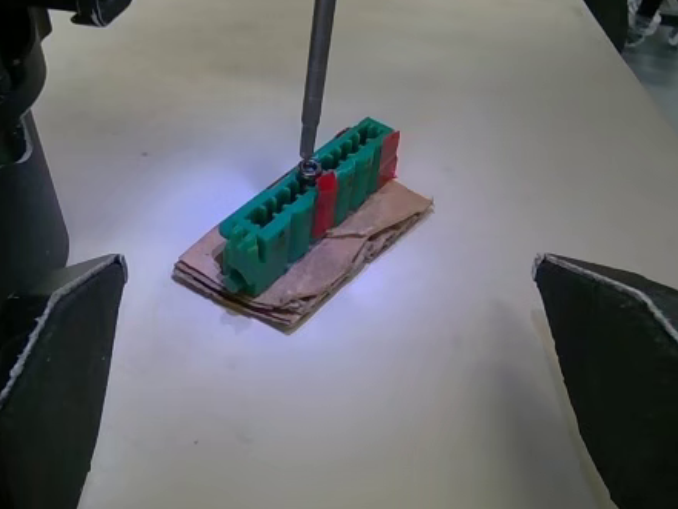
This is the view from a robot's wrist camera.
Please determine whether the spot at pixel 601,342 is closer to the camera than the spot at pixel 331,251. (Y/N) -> Y
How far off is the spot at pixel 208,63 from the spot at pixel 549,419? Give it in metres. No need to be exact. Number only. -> 0.13
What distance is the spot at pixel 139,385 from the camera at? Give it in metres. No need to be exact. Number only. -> 0.10
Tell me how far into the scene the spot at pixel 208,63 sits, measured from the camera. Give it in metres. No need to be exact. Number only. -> 0.17
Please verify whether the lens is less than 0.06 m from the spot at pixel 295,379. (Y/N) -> N
